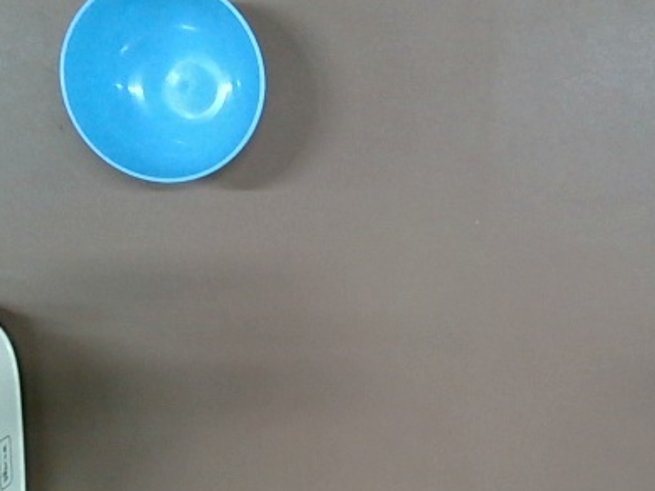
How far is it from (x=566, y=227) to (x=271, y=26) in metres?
0.266

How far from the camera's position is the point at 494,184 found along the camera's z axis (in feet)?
1.596

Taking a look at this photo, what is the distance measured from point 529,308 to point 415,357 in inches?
3.87

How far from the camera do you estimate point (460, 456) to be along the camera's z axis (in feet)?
1.704

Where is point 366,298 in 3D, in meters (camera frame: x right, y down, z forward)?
(0.031, 0.042, 0.510)

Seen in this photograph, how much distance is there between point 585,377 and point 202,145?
0.344 metres

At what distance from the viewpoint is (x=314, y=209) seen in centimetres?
50.5

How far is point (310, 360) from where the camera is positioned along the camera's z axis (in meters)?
0.522

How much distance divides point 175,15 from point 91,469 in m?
0.366

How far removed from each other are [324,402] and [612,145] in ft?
0.988

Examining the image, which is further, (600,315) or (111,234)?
(111,234)

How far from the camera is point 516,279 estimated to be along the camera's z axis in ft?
1.622

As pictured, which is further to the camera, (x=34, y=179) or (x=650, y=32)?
(x=34, y=179)

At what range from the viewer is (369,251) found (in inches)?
19.85

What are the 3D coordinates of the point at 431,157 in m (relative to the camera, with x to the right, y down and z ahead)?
(0.079, -0.066, 0.489)

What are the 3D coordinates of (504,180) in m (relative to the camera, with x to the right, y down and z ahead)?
(0.134, -0.049, 0.485)

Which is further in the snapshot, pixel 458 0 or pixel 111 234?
pixel 111 234

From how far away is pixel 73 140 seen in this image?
20.43 inches

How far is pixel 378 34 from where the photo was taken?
1.580 ft

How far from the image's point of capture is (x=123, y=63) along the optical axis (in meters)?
0.485

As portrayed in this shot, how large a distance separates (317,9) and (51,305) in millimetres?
307
